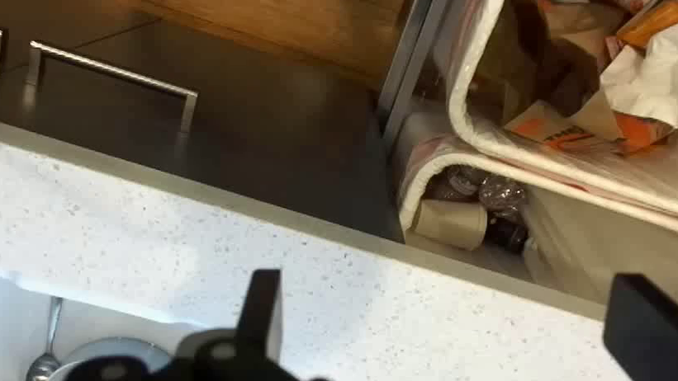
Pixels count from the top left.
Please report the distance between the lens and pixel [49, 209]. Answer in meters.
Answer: Roughly 0.422 m
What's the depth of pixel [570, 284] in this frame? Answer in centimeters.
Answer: Roughly 91.5 cm
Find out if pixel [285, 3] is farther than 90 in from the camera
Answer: No
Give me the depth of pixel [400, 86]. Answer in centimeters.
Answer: Roughly 106.5 cm
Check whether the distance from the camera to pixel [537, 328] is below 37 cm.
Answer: No
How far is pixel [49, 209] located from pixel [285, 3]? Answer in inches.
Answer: Roughly 38.1 in
